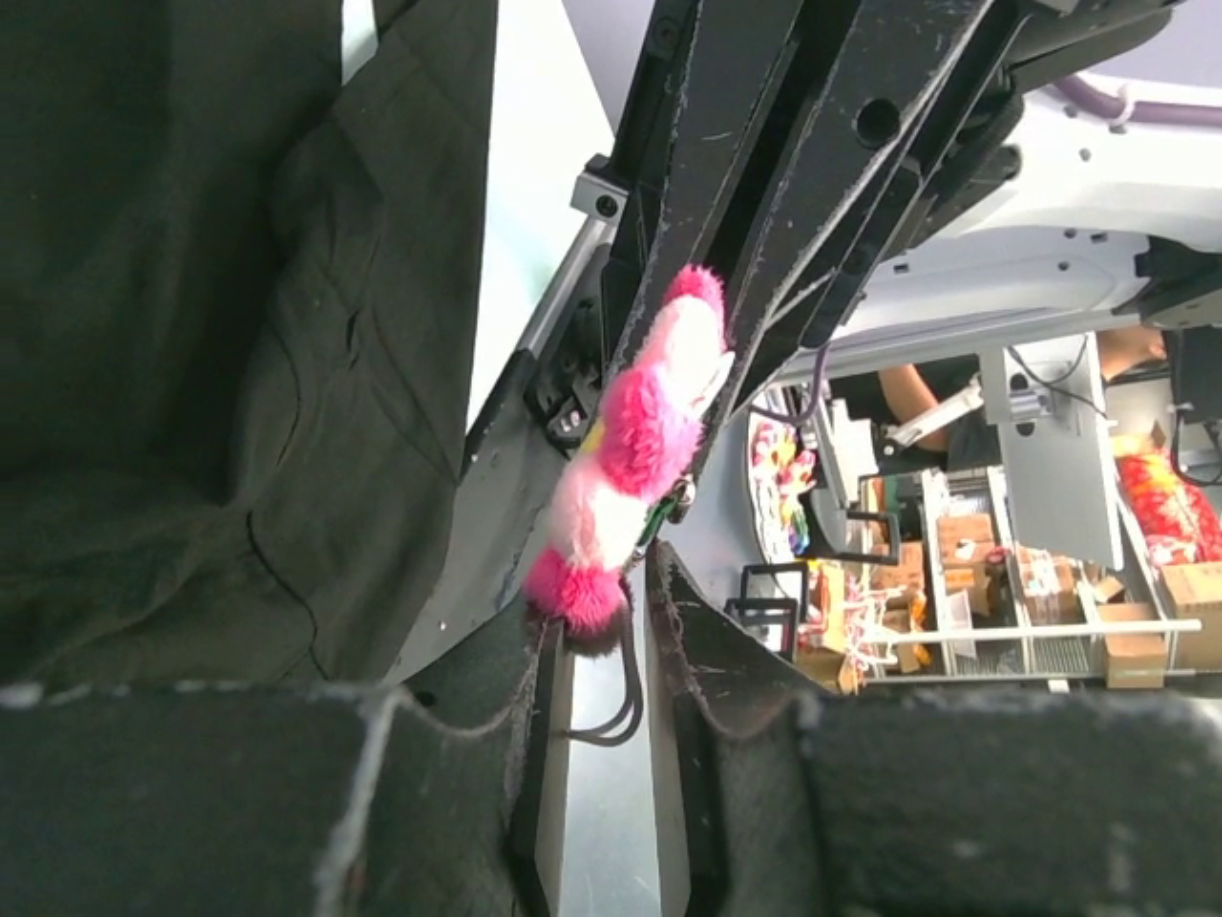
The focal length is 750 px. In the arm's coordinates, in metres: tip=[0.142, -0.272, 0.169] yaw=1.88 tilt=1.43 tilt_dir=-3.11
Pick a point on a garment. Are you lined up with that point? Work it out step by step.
Garment: at (239, 268)
Spot straight below the gripper: (163, 611)
Gap right in the picture ≈ 0.007 m
Gap up in the picture ≈ 0.125 m
Picture right, in the arm's axes = (cos(yaw), sin(yaw)) = (cos(1.88), sin(1.88)) = (-0.304, 0.953)
Picture up, in the arm's axes = (-sin(yaw), cos(yaw)) = (-0.953, -0.304)
Move = gap right · picture right + gap up · picture up = 0.007 · (-0.304, 0.953) + 0.125 · (-0.953, -0.304) = (-0.121, -0.031) m
New position = tip + move = (0.142, -0.272) + (-0.121, -0.031) = (0.021, -0.303) m
Length of the move = √((-0.121)² + (-0.031)²) = 0.125 m
Lined up (within 0.02 m)? 0.125 ≥ 0.02, so no
